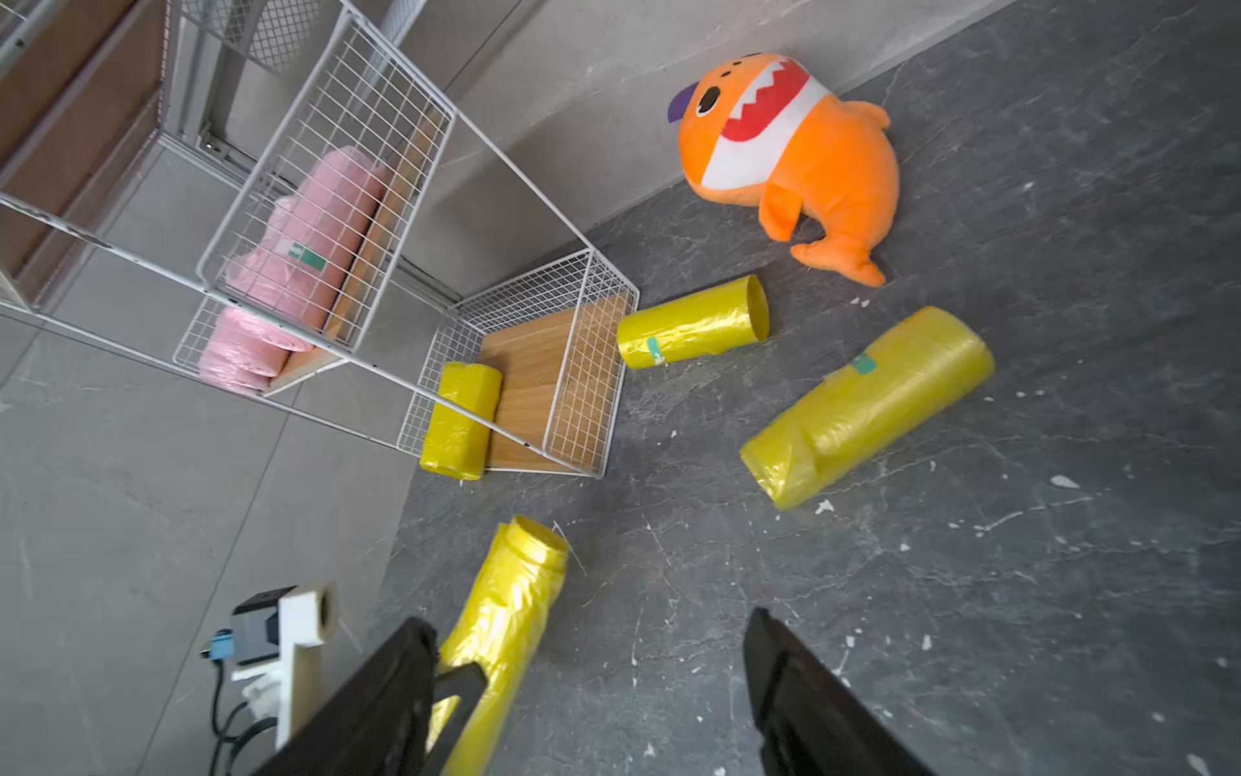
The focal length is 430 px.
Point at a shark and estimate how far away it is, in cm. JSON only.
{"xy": [831, 169], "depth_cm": 31.4}
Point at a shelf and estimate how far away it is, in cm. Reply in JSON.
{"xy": [591, 376], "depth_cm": 46.8}
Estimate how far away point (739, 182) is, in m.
0.361
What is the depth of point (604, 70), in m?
0.446
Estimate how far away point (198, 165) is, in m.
0.603
